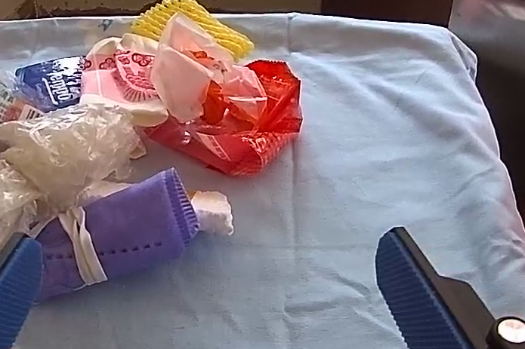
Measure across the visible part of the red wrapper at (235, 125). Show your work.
Physical size ≈ 4.7 cm
Opposite edges: (215, 95), (263, 167)
Size in the image = √((263 − 215)² + (167 − 95)²) = 87 px
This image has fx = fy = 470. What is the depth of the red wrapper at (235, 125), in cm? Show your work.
Distance = focal length × physical size / size in the image = 470 × 4.7 / 87 = 25.4 cm
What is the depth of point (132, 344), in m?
0.179
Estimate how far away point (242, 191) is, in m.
0.247
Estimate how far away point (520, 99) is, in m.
0.576
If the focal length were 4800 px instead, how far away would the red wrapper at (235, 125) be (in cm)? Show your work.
Distance = focal length × physical size / size in the image = 4800 × 4.7 / 87 = 259.3 cm
